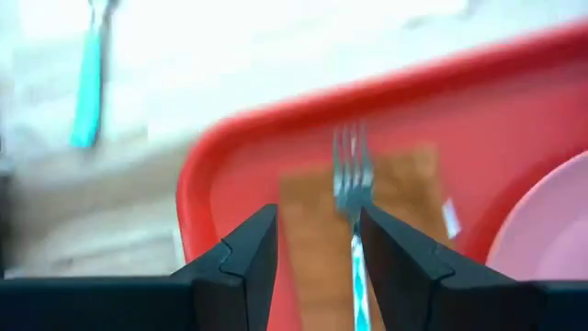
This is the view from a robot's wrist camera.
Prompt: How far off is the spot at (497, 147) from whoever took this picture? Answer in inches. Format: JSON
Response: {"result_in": 8.8}

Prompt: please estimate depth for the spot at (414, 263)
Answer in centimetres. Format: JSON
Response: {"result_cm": 6.6}

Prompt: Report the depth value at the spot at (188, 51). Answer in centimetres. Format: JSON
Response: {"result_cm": 27.1}

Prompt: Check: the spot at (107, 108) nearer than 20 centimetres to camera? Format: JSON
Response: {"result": false}

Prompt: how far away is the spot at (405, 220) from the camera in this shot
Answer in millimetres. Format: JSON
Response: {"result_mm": 220}

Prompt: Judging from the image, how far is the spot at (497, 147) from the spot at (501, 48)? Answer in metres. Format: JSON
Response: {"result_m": 0.071}

